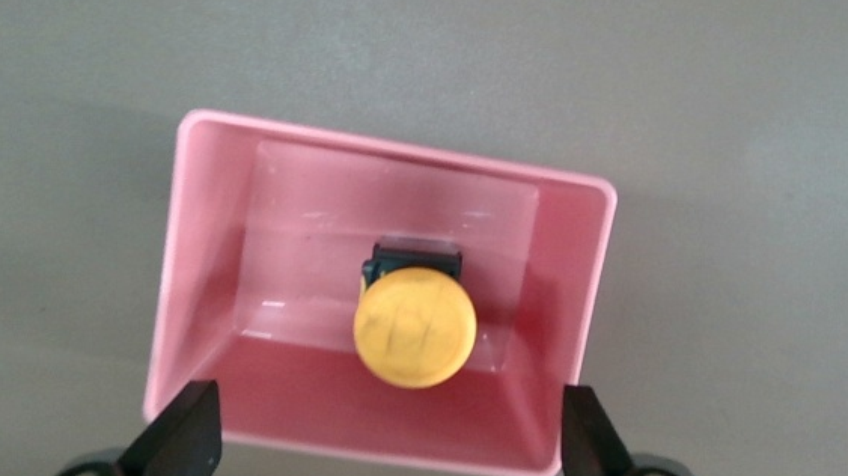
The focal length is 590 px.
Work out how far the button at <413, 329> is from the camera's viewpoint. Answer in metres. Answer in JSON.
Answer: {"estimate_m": 0.183}
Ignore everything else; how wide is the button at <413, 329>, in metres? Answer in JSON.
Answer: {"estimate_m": 0.038}
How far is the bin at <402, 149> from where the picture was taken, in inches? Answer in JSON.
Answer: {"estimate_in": 7.5}
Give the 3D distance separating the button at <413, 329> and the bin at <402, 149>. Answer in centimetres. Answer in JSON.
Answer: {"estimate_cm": 5.7}
